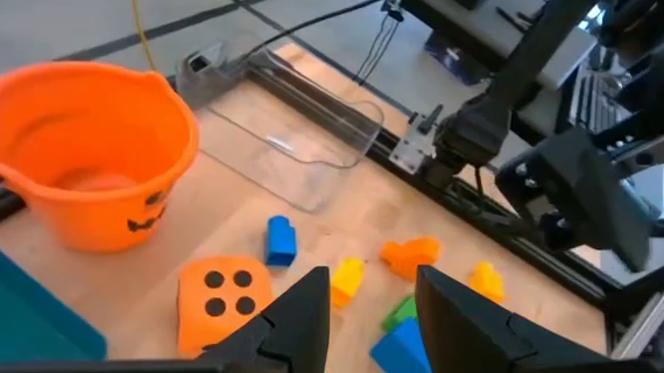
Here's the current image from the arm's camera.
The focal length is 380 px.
Laying a cloth over one half of the frame, left or right, which half leaves the part of the blue bin located at (20, 326) uncovered?
right
Would an arrow drawn from the gripper pointing toward the blue brick located at (397, 353) aim to the right or left?
right
Suppose the blue bin located at (20, 326) gets bumped leftward in the photo. Does that move it toward the centre?
no
